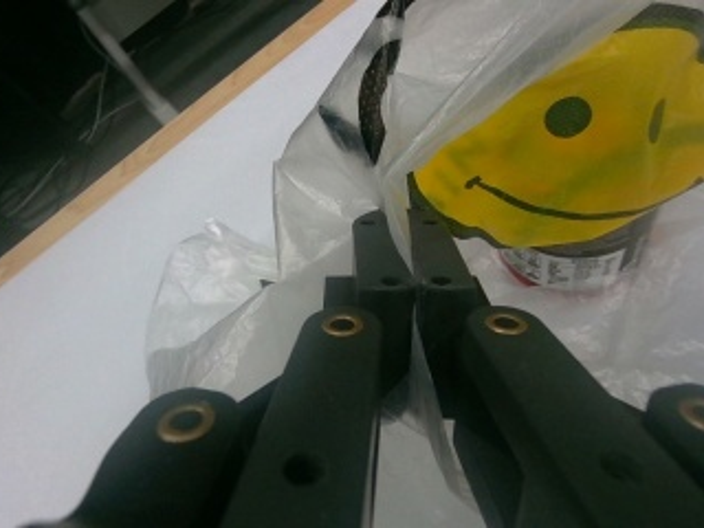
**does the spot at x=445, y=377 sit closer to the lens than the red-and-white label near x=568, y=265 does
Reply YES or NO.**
YES

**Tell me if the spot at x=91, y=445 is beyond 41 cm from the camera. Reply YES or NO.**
NO

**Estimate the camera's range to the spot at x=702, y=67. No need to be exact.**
12 cm

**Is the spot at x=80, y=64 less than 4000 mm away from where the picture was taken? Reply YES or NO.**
YES

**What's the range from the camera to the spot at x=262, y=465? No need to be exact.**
5 cm

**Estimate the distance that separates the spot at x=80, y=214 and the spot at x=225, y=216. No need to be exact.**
15 cm

